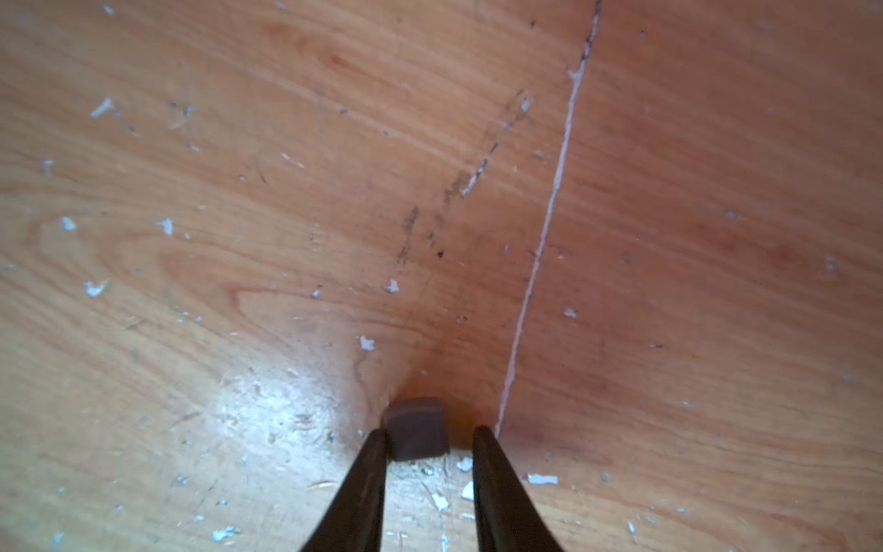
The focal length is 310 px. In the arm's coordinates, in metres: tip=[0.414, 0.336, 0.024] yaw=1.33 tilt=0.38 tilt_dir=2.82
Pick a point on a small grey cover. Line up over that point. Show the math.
Small grey cover: at (417, 427)
Going straight down, the gripper lands at: (434, 446)
Error right in the picture ≈ -0.005 m
Error up in the picture ≈ 0.007 m
Picture right, in the arm's axes = (cos(yaw), sin(yaw)) = (cos(1.33), sin(1.33)) = (0.238, 0.971)
Picture up, in the arm's axes = (-sin(yaw), cos(yaw)) = (-0.971, 0.238)
Move = error right × picture right + error up × picture up = -0.005 × (0.238, 0.971) + 0.007 × (-0.971, 0.238) = (-0.008, -0.003) m
New position = tip + move = (0.414, 0.336) + (-0.008, -0.003) = (0.406, 0.333) m
Length of the move = √((-0.008)² + (-0.003)²) = 0.009 m
Already lined up (within 0.02 m)? 0.009 < 0.02, so yes
